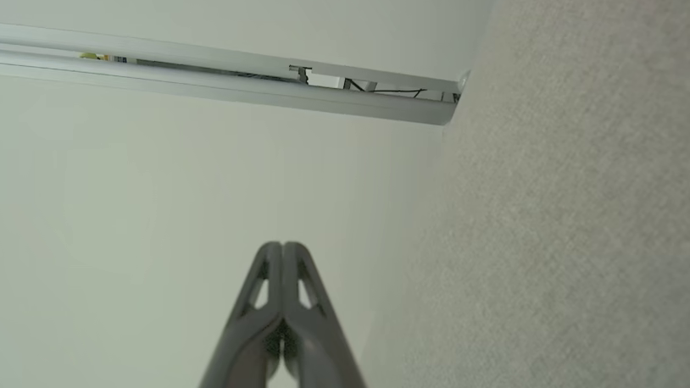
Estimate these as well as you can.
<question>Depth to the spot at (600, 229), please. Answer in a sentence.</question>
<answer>The scene depth at the spot at (600, 229) is 19.0 cm.</answer>
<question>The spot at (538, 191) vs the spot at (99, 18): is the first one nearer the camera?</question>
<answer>yep</answer>
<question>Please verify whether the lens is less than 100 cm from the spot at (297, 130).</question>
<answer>yep</answer>
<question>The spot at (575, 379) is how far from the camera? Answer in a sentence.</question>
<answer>Seen from the camera, the spot at (575, 379) lies at a depth of 18.8 cm.</answer>
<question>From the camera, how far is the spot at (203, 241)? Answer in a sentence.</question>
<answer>The distance between the camera and the spot at (203, 241) comes out to 80.3 cm.</answer>
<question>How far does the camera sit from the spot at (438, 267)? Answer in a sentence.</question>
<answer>From the lens, the spot at (438, 267) is about 34.8 cm away.</answer>
